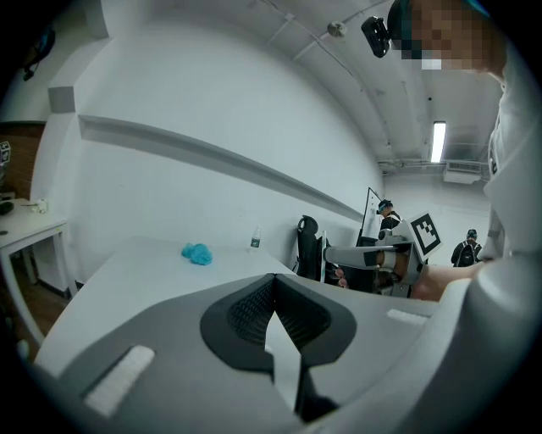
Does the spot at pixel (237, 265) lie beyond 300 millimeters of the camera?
Yes

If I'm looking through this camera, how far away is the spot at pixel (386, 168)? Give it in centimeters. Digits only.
276

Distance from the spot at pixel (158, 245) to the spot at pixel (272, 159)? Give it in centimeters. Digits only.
106

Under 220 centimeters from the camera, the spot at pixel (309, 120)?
Yes

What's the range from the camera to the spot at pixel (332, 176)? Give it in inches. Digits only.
61

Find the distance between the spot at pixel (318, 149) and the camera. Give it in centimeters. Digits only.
136

